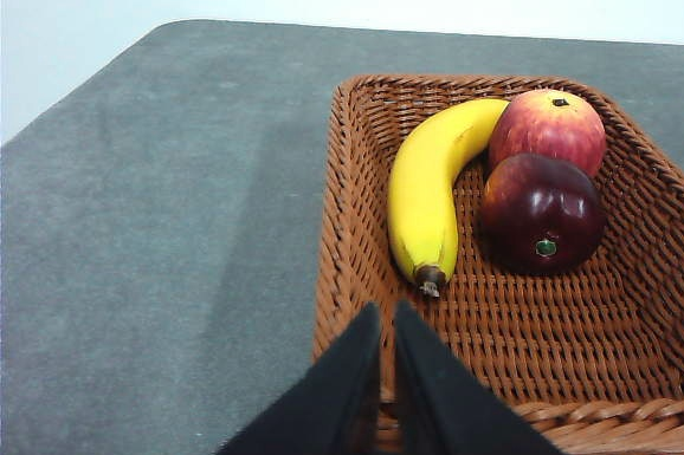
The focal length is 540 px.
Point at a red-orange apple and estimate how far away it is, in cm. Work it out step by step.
Location: (547, 128)
Edges: (494, 127), (604, 135)
Size in pixels = √((604 - 494)² + (135 - 127)²) = 110 px
Actual size ≈ 6.6 cm
Depth = focal length × actual size / size in pixels = 540 × 6.6 / 110 = 32.4 cm
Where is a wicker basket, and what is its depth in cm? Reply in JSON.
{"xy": [592, 353], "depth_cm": 25.8}
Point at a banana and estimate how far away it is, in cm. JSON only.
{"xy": [432, 194], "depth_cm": 29.6}
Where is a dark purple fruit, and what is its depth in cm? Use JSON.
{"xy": [541, 212], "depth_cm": 27.2}
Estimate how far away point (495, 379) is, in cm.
24.4
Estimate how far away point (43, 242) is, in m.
0.32
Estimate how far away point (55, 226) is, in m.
0.33
